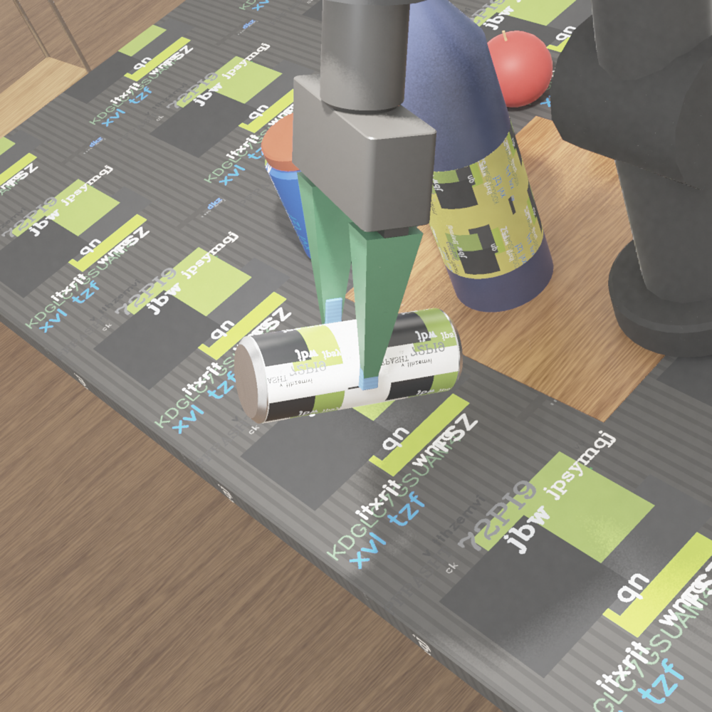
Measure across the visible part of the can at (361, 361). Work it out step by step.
Actual size ~ 14.0 cm
Opposite edges: (235, 382), (461, 345)
Apparent size = sqrt((461 - 235)**2 + (382 - 345)**2) = 229 px
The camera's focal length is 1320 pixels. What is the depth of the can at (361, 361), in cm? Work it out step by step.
Distance from the camera = focal length * actual size / apparent size = 1320 * 14.0 / 229 = 80.7 cm
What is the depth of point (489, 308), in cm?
111.0
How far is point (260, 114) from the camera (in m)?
1.447
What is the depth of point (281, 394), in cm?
76.9
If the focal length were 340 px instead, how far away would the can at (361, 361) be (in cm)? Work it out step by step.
Distance from the camera = focal length * actual size / apparent size = 340 * 14.0 / 229 = 20.8 cm
